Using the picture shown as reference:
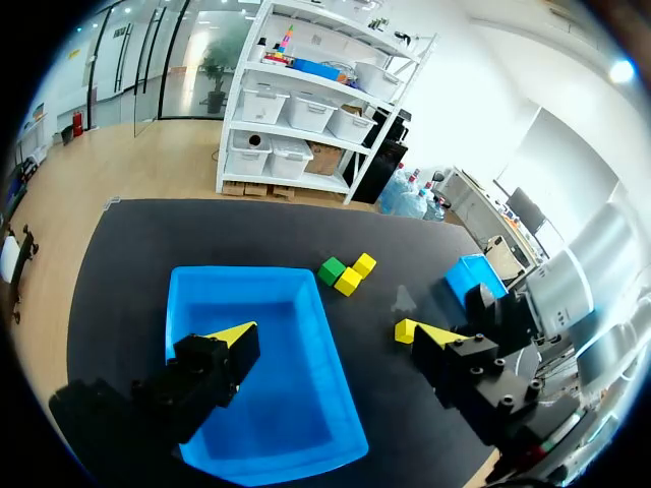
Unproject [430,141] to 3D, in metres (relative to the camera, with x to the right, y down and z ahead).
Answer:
(1.200, -1.340, 2.266)

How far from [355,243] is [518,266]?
1912 mm

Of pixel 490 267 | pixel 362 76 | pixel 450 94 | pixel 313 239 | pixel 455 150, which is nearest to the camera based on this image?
pixel 313 239

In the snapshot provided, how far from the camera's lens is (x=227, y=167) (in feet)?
4.446

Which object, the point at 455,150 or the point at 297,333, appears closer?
the point at 297,333

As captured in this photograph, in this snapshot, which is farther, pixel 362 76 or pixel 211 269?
pixel 362 76

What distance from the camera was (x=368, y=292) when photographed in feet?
1.221

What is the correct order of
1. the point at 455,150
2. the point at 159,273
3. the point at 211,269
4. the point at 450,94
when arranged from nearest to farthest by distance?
the point at 211,269 → the point at 159,273 → the point at 450,94 → the point at 455,150

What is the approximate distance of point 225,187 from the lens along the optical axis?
54.87 inches

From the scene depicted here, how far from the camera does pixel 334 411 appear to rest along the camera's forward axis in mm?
189

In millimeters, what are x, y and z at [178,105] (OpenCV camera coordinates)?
(-2077, -1896, 1770)

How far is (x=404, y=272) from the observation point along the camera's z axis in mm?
448

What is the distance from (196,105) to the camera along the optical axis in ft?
6.218

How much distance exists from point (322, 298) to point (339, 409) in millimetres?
174

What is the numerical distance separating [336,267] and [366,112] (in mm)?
1838

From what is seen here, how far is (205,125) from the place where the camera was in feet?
6.505

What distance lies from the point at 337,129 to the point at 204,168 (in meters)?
1.150

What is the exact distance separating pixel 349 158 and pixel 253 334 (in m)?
1.995

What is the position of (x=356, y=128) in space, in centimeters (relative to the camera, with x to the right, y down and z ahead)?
(15.5, -87.5, 138.8)

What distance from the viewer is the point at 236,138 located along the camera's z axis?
1.214m

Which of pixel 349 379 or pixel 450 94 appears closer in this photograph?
pixel 349 379

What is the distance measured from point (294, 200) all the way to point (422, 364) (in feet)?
5.460

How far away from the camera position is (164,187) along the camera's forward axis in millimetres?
1186
